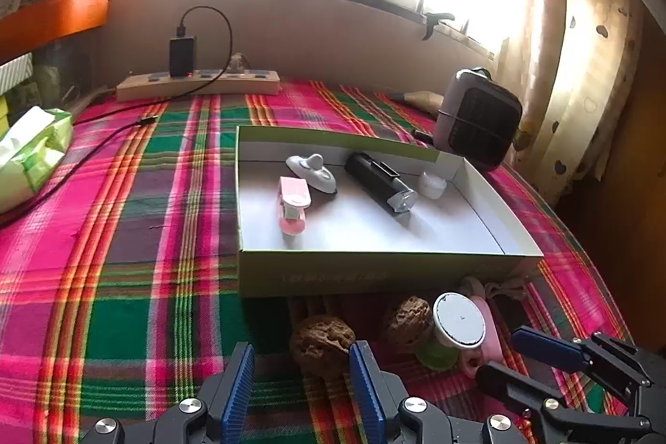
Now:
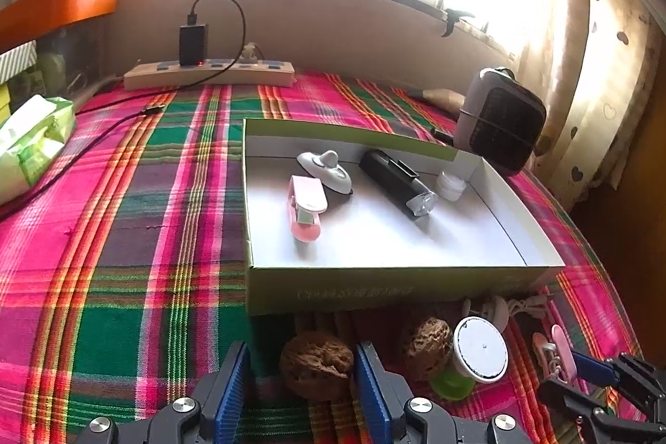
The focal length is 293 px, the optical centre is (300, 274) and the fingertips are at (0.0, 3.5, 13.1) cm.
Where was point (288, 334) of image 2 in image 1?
[281, 315]
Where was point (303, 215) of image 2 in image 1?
[290, 211]
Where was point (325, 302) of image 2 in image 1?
[310, 285]
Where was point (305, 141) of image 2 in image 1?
[293, 146]
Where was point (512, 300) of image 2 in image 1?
[489, 282]
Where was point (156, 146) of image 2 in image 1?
[153, 154]
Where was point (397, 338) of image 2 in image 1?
[381, 317]
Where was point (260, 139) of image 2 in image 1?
[251, 145]
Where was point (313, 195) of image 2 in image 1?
[298, 193]
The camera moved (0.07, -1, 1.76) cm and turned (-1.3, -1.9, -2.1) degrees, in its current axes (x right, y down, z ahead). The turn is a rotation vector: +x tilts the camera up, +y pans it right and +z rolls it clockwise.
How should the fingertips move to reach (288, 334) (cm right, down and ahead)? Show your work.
In image 1: (281, 315)
Lens distortion: small
Corrected for the turn = (281, 315) rotated by (1.3, 1.9, 2.1) degrees = (289, 308)
Shift in y = 308 - 334 = -26 px
Pixels from centre = 308 - 274 = 34 px
Depth = (focal length * move down - pixels from centre * move ahead) / shift = (293 * (-1) - 34 * 1.76) / (-26) = (-293 - 59.84) / (-26) = -352.84 / (-26) = 13.6 cm
Right of the camera = (x - centre x) * depth / focal length = (288 - 300) * 13.6 / 293 = -0.6 cm
Down from the camera = (y - centre y) * depth / focal length = (334 - 274) * 13.6 / 293 = 2.8 cm
From the fingertips = (right, down, depth) - fingertips = (-0.6, 2.8, 13.6) - (0.0, 3.5, 13.1) = (-0.6, -0.7, 0.5) cm
Would the fingertips close on that exact spot? maybe
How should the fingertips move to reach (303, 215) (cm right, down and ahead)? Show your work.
In image 1: (290, 211)
Lens distortion: small
Corrected for the turn = (290, 211) rotated by (1.3, 1.9, 2.1) degrees = (302, 204)
Shift in y = 204 - 215 = -11 px
Pixels from centre = 204 - 274 = -70 px
Depth = (focal length * move down - pixels from centre * move ahead) / shift = (293 * (-1) - (-70) * 1.76) / (-11) = (-293 - (-123.2)) / (-11) = -169.8 / (-11) = 15.4 cm
Right of the camera = (x - centre x) * depth / focal length = (303 - 300) * 15.4 / 293 = 0.2 cm
Down from the camera = (y - centre y) * depth / focal length = (215 - 274) * 15.4 / 293 = -3.1 cm
From the fingertips = (right, down, depth) - fingertips = (0.2, -3.1, 15.4) - (0.0, 3.5, 13.1) = (0.2, -6.6, 2.3) cm
Would the fingertips close on that exact spot? no
